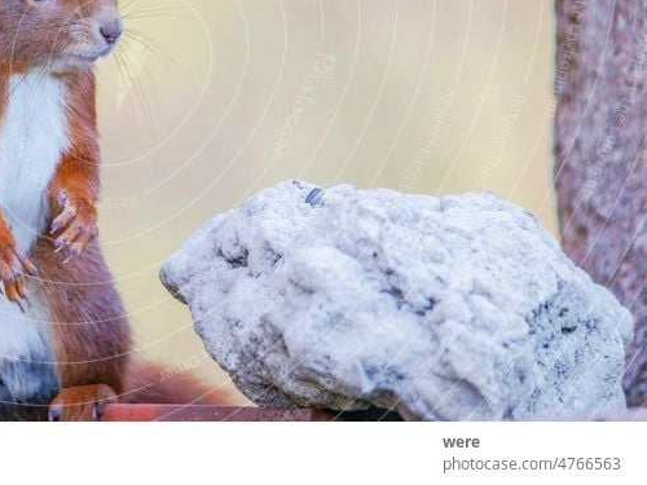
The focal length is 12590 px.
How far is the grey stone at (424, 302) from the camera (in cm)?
429.2
